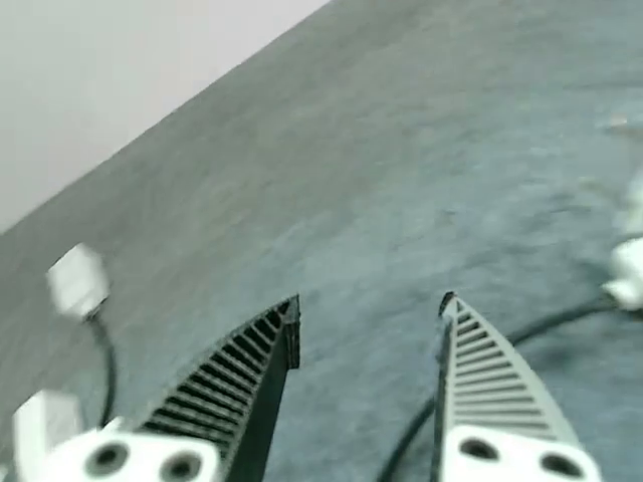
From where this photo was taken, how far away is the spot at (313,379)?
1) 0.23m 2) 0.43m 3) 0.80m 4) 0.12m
1
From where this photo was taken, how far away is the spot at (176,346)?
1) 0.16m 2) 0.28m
2
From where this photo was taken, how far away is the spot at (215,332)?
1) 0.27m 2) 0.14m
1
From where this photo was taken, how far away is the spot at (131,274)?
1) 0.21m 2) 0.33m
2
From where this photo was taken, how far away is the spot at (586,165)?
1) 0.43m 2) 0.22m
2
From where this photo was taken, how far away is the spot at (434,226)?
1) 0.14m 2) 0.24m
2
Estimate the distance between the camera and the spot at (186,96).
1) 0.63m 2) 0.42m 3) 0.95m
2
